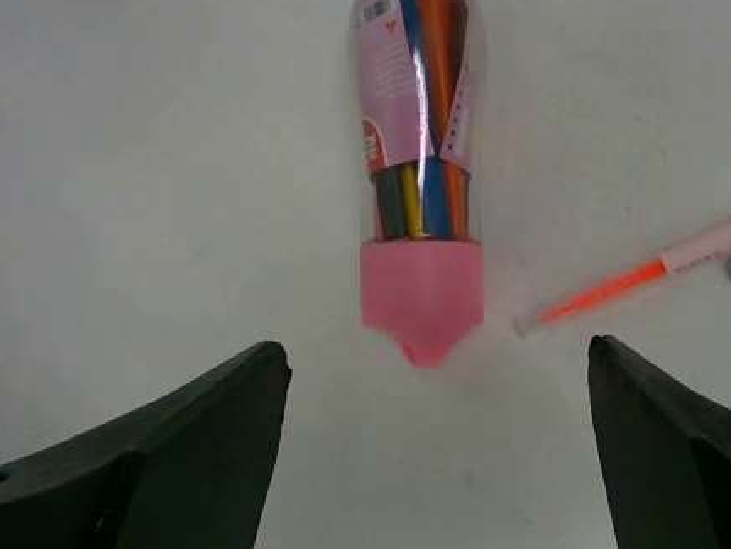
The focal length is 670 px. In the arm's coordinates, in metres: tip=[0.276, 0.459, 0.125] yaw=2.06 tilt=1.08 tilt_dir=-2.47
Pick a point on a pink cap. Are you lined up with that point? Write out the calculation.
Pink cap: at (423, 285)
Going straight down, the gripper lands at: (530, 362)
Offset right in the image ≈ -0.025 m
Offset up in the image ≈ 0.023 m
Image right, in the arm's axes = (cos(yaw), sin(yaw)) = (cos(2.06), sin(2.06)) = (-0.470, 0.883)
Image up, in the arm's axes = (-sin(yaw), cos(yaw)) = (-0.883, -0.470)
Move = offset right * image right + offset up * image up = -0.025 * (-0.470, 0.883) + 0.023 * (-0.883, -0.470) = (-0.009, -0.033) m
Target = tip + move = (0.276, 0.459) + (-0.009, -0.033) = (0.267, 0.426) m
Distance to move = sqrt((-0.009)^2 + (-0.033)^2) = 0.034 m
Lined up (within 0.02 m)? 0.034 >= 0.02, so no
